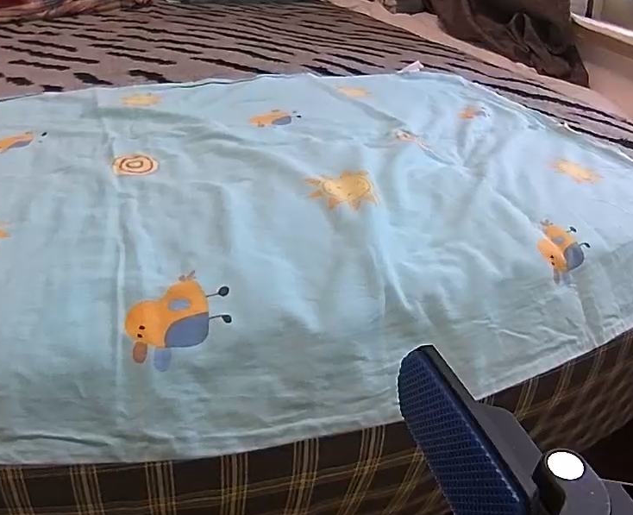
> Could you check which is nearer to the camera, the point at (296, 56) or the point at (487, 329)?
the point at (487, 329)
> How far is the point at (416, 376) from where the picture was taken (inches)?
~4.5 inches
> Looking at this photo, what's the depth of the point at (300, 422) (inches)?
~11.1 inches
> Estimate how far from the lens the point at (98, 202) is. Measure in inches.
~15.2 inches
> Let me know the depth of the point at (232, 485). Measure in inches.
~10.9 inches
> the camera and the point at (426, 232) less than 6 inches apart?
no
